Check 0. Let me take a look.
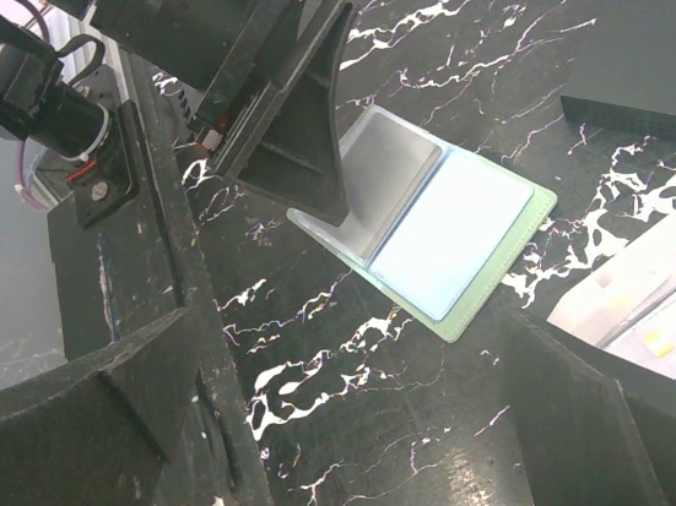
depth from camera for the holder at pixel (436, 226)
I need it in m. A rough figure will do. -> Maybe 0.33 meters.
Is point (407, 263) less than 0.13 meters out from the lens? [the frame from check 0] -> no
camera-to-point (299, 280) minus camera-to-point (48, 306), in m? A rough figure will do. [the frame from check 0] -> Approximately -0.12 meters.
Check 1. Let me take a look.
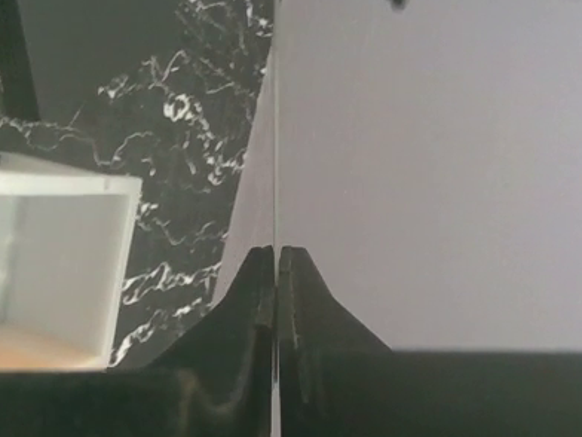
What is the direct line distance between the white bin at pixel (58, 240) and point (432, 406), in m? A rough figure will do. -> Close to 0.39 meters.
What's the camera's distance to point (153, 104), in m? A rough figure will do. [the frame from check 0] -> Looks like 0.53 meters.
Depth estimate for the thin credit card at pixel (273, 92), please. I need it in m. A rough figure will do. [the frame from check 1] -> 0.74 meters.
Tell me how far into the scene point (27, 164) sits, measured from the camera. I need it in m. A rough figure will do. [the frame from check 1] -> 0.37 meters, roughly.
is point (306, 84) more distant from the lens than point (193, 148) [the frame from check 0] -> no
